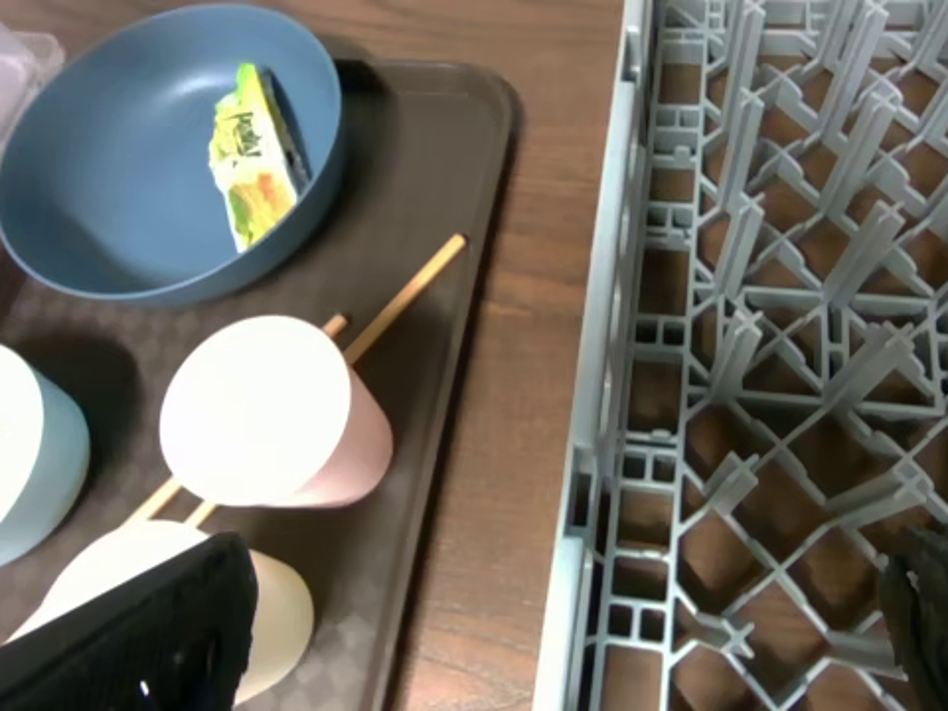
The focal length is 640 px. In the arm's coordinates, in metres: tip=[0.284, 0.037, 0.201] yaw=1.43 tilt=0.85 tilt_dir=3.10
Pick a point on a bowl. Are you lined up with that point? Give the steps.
Bowl: at (109, 204)
Spot straight below the gripper: (608, 617)
Offset right in the picture: about -0.302 m
Offset up in the picture: about 0.233 m
Picture right, in the arm's axes = (cos(yaw), sin(yaw)) = (cos(1.43), sin(1.43)) = (0.140, 0.990)
Picture up, in the arm's axes = (-sin(yaw), cos(yaw)) = (-0.990, 0.140)
Move = offset right * picture right + offset up * picture up = -0.302 * (0.140, 0.990) + 0.233 * (-0.990, 0.140) = (-0.273, -0.266) m
New position = tip + move = (0.284, 0.037) + (-0.273, -0.266) = (0.011, -0.229) m
Distance to move = sqrt((-0.273)^2 + (-0.266)^2) = 0.381 m
Lined up (within 0.02 m)? 0.381 >= 0.02, so no
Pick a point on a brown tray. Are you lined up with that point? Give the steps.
Brown tray: at (429, 111)
Spot straight below the gripper: (608, 617)
Offset right in the picture: about -0.105 m
Offset up in the picture: about 0.295 m
Picture right, in the arm's axes = (cos(yaw), sin(yaw)) = (cos(1.43), sin(1.43)) = (0.140, 0.990)
Picture up, in the arm's axes = (-sin(yaw), cos(yaw)) = (-0.990, 0.140)
Move = offset right * picture right + offset up * picture up = -0.105 * (0.140, 0.990) + 0.295 * (-0.990, 0.140) = (-0.307, -0.063) m
New position = tip + move = (0.284, 0.037) + (-0.307, -0.063) = (-0.023, -0.026) m
Distance to move = sqrt((-0.307)^2 + (-0.063)^2) = 0.313 m
Lined up (within 0.02 m)? 0.313 >= 0.02, so no
